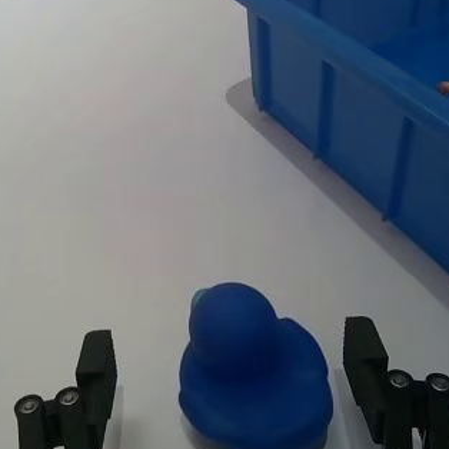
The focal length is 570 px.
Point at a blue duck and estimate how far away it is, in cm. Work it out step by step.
Position in the image: (252, 378)
Endpoints: (180, 368), (328, 372)
Size in pixels = sqrt((328 - 180)^2 + (372 - 368)^2) = 148 px
Actual size ≈ 4.4 cm
Distance from the camera = focal length * actual size / size in pixels = 570 * 4.4 / 148 = 16.9 cm
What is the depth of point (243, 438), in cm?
15.5
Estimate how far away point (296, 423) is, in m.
0.155
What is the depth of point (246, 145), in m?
0.278
